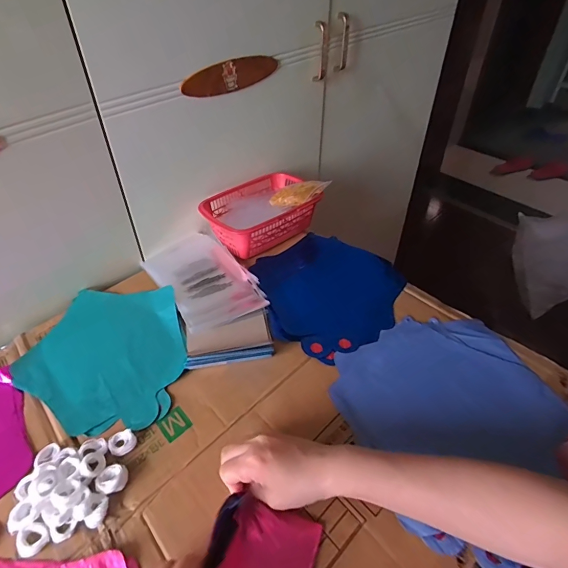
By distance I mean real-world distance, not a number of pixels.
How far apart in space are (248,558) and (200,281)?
37.2cm

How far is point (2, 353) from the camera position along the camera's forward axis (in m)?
0.55

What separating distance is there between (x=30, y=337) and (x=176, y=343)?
23.4 centimetres

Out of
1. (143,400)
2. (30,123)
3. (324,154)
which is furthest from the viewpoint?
(324,154)

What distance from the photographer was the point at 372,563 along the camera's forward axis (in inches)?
15.65

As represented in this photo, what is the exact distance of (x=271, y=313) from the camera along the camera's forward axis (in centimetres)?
59.6

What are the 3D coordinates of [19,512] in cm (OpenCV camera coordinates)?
(-27.1, 23.1, 39.3)

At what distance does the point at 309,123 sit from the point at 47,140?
50.9cm

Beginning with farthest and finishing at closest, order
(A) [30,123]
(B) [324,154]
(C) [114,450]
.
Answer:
1. (B) [324,154]
2. (A) [30,123]
3. (C) [114,450]

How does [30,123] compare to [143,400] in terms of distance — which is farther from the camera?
[30,123]

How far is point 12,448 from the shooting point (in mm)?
449

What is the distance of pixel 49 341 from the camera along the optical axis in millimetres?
561

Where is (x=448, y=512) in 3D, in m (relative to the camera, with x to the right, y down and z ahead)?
(0.140, 0.196, 0.371)

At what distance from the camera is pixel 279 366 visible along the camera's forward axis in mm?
530

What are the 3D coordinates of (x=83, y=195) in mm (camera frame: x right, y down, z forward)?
(-350, -154, 626)

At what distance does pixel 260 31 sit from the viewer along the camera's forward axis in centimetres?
70.1

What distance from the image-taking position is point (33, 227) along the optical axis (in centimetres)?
59.6

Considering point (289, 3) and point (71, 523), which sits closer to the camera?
point (71, 523)

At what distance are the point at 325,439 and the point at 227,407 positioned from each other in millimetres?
123

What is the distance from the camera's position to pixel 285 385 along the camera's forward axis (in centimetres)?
51.1

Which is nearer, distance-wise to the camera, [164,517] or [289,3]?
[164,517]

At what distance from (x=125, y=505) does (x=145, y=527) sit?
0.03 m

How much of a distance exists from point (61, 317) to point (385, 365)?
49.8 centimetres
